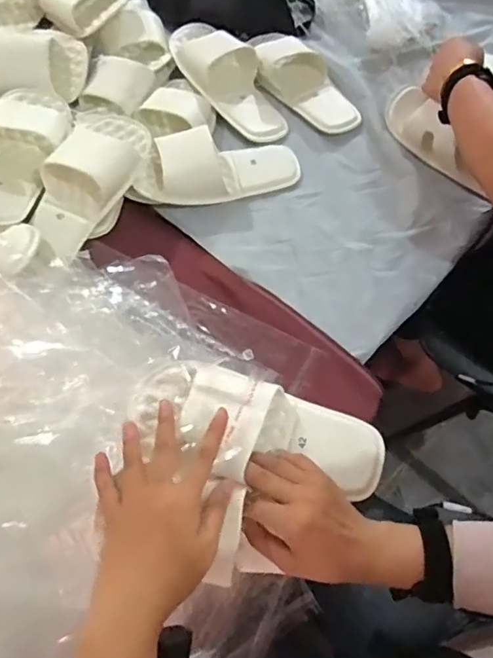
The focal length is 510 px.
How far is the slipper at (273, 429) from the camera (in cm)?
45.4
